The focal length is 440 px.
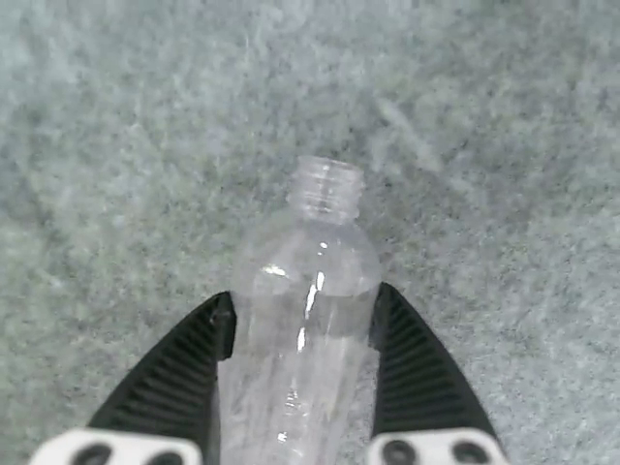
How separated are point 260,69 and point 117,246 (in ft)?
0.22

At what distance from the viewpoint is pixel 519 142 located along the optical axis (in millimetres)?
134

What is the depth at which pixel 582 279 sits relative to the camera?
15.1 centimetres

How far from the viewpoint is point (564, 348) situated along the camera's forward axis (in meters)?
0.16

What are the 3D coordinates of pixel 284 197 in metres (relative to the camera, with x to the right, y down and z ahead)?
(-0.010, -0.011, 0.132)

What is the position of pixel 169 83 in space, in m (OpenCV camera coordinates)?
(-0.041, -0.041, 0.121)

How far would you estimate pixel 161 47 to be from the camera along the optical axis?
0.12m

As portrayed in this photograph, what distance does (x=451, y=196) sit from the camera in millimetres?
138

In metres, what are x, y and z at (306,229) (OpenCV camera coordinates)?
(-0.003, -0.001, 0.127)

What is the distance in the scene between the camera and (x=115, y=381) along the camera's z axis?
149mm

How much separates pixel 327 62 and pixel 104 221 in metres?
0.08

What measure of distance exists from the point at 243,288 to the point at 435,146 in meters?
0.07

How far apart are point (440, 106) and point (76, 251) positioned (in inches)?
4.64

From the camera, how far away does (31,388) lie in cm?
14.7

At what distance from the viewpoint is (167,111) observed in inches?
4.85

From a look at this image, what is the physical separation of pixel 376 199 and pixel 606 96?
7.5 centimetres

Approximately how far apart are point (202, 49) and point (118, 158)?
0.04 m

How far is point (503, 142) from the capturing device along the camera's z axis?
134 millimetres
